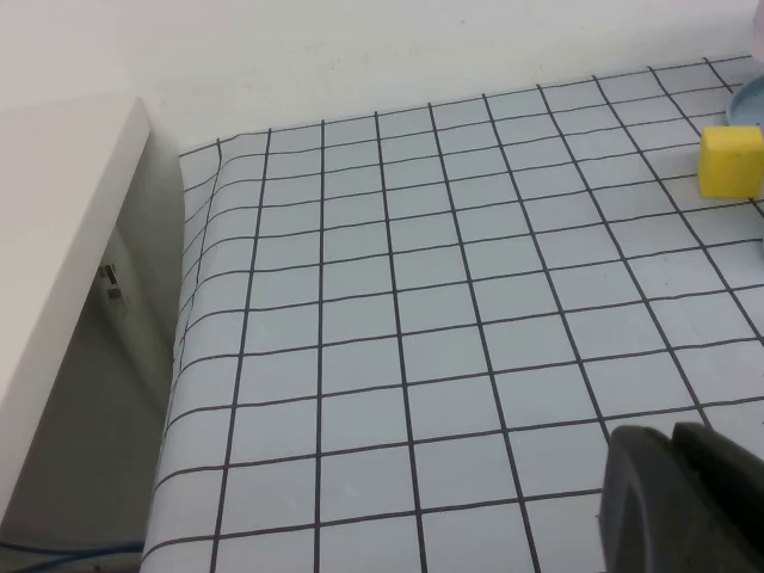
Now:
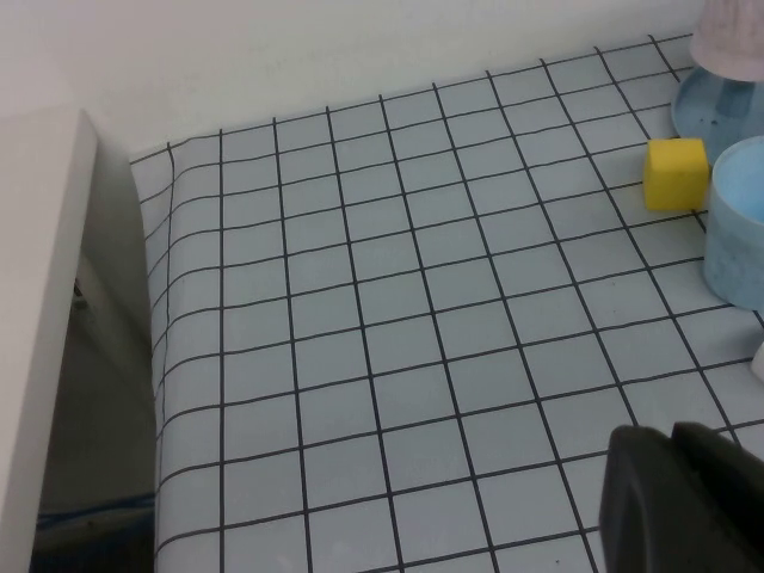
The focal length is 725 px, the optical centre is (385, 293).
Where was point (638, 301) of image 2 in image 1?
[692, 275]
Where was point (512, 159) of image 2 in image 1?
[560, 154]
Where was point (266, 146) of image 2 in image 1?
[313, 142]
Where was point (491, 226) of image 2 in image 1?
[535, 209]
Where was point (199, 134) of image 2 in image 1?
[249, 131]
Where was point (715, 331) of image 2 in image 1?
out of view
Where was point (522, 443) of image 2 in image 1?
[561, 400]
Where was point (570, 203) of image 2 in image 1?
[620, 191]
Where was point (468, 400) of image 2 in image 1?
[503, 359]
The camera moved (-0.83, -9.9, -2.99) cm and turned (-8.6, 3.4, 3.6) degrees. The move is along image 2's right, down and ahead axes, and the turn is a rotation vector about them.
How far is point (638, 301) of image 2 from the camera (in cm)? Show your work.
Match in image 1: (692, 275)
Lens distortion: small
Corrected for the turn = (692, 275) rotated by (8.6, -3.4, -3.6) degrees = (642, 149)
Parallax in y = 149 - 301 = -152 px
Pixels from centre = 149 - 293 = -144 px
Depth = (focal length × move down - pixels from centre × move ahead) / parallax = (725 × (-9.9) - (-144) × (-2.99)) / (-152) = (-7177.5 - 430.56) / (-152) = -7608.06 / (-152) = 50.1 cm
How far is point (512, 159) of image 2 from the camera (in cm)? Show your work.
Match in image 1: (560, 154)
Lens distortion: small
Corrected for the turn = (560, 154) rotated by (8.6, -3.4, -3.6) degrees = (509, 30)
Parallax in y = 30 - 159 = -129 px
Pixels from centre = 30 - 293 = -263 px
Depth = (focal length × move down - pixels from centre × move ahead) / parallax = (725 × (-9.9) - (-263) × (-2.99)) / (-129) = (-7177.5 - 786.37) / (-129) = -7963.87 / (-129) = 61.7 cm
